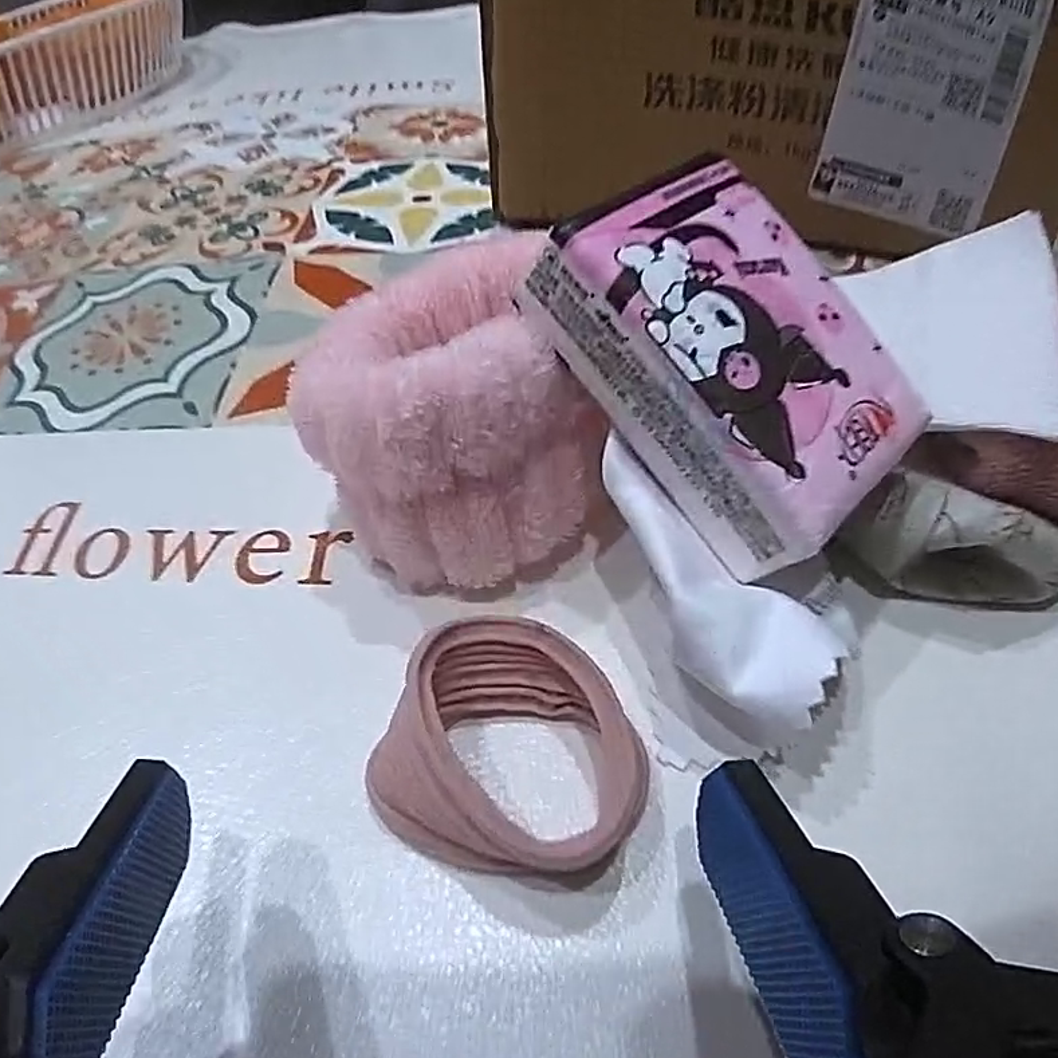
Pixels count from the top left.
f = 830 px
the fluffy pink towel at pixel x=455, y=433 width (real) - 4.9cm
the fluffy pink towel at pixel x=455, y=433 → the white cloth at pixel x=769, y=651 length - 6.5cm
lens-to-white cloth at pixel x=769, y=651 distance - 12.8cm
